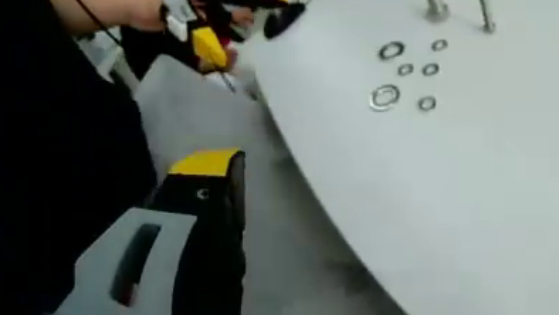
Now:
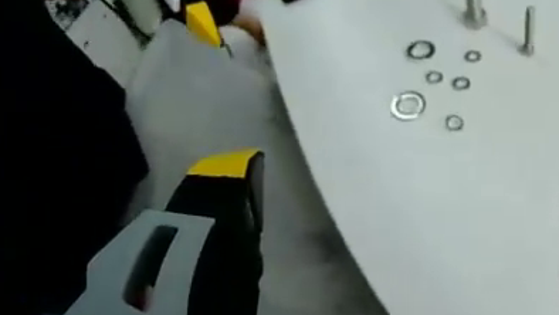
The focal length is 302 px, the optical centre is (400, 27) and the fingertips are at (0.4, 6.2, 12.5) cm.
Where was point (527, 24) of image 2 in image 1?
[482, 3]
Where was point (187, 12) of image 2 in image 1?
[195, 36]
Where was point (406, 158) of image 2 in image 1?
[386, 142]
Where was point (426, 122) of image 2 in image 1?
[401, 108]
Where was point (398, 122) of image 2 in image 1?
[376, 113]
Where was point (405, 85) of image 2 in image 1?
[380, 81]
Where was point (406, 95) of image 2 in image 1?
[382, 89]
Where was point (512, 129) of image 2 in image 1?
[483, 99]
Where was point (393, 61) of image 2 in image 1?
[369, 64]
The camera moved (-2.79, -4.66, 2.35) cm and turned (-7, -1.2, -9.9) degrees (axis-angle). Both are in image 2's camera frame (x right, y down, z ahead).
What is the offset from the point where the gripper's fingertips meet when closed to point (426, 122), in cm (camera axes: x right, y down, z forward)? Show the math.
Same point in image 1: (401, 108)
Lens distortion: small
Corrected for the turn = (401, 108) rotated by (7, 1.2, 9.9) degrees = (397, 69)
Parallax in y = 69 - 122 = -53 px
Pixels from centre = 69 - 27 = 42 px
Depth = (focal length * move down - pixels from centre * move ahead) / parallax = (302 * (-4.66) - 42 * 2.35) / (-53) = (-1407.32 - 98.7) / (-53) = -1506.02 / (-53) = 28.4 cm
Right of the camera ~ 2.6 cm
Down from the camera ~ 9.3 cm
From the fingertips = (right, down, depth) - fingertips = (2.6, 9.3, 28.4) - (0.4, 6.2, 12.5) = (2.2, 3.1, 15.9) cm
Would closing now pinch that exact spot? no
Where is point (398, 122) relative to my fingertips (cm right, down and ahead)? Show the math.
Same point in image 1: (376, 113)
Lens distortion: small
Corrected for the turn = (376, 113) rotated by (7, 1.2, 9.9) degrees = (372, 70)
Parallax in y = 70 - 122 = -52 px
Pixels from centre = 70 - 27 = 43 px
Depth = (focal length * move down - pixels from centre * move ahead) / parallax = (302 * (-4.66) - 43 * 2.35) / (-52) = (-1407.32 - 101.05) / (-52) = -1508.37 / (-52) = 29.0 cm
Right of the camera ~ -0.1 cm
Down from the camera ~ 9.5 cm
From the fingertips = (right, down, depth) - fingertips = (-0.1, 9.5, 29.0) - (0.4, 6.2, 12.5) = (-0.5, 3.3, 16.5) cm
Would closing now pinch that exact spot? no
